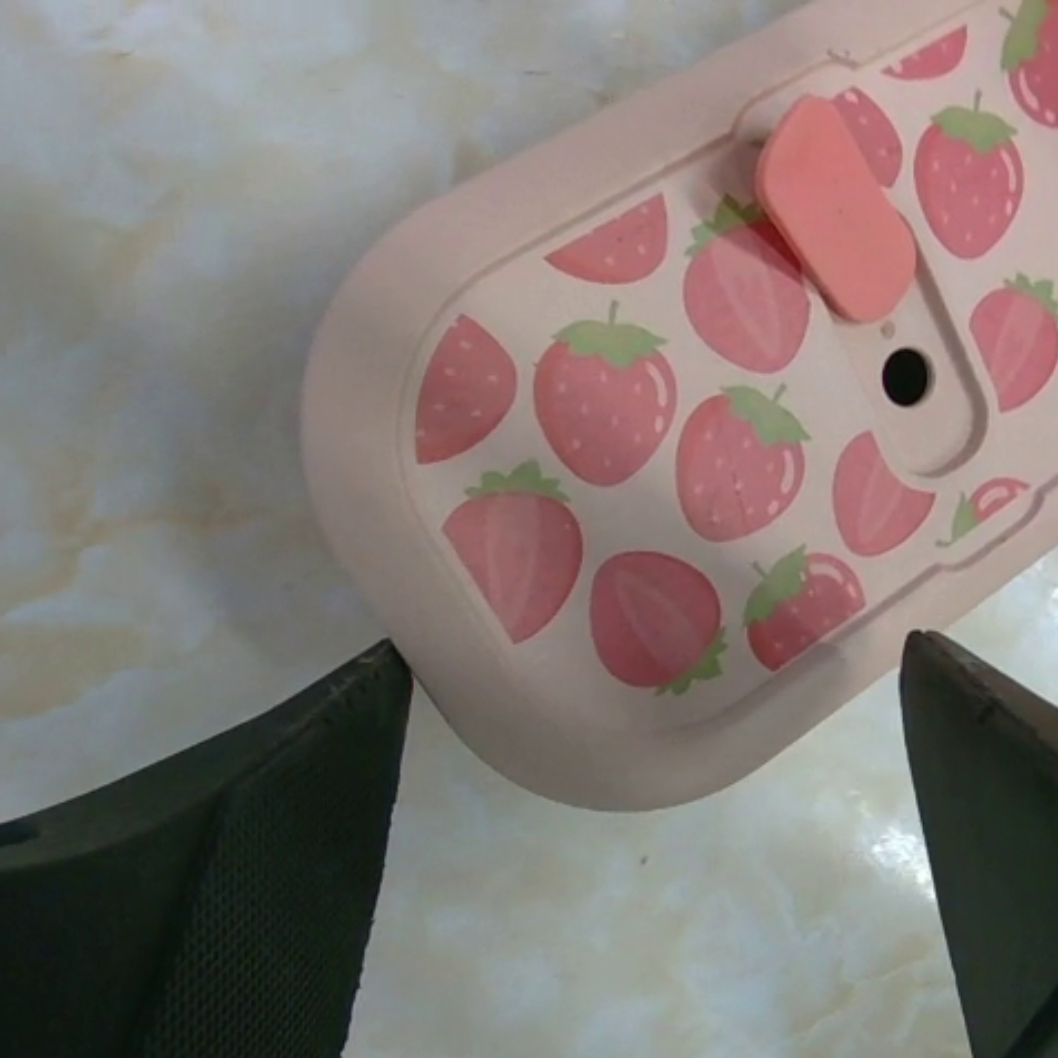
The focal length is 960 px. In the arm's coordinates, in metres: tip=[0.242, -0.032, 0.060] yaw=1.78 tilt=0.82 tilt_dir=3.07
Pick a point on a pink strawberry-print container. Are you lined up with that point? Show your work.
Pink strawberry-print container: pixel (670, 483)
Spot straight below the gripper: (662, 657)
Error right in the image ~ 0.001 m
Error up in the image ~ 0.027 m
Image right, in the arm's axes = (cos(yaw), sin(yaw)) = (cos(1.78), sin(1.78)) = (-0.208, 0.978)
Image up, in the arm's axes = (-sin(yaw), cos(yaw)) = (-0.978, -0.208)
Move = error right * image right + error up * image up = 0.001 * (-0.208, 0.978) + 0.027 * (-0.978, -0.208) = (-0.027, -0.005) m
Target = tip + move = (0.242, -0.032) + (-0.027, -0.005) = (0.215, -0.037) m
Length of the move = sqrt((-0.027)**2 + (-0.005)**2) = 0.027 m
Lined up (within 0.02 m)? 0.027 >= 0.02, so no
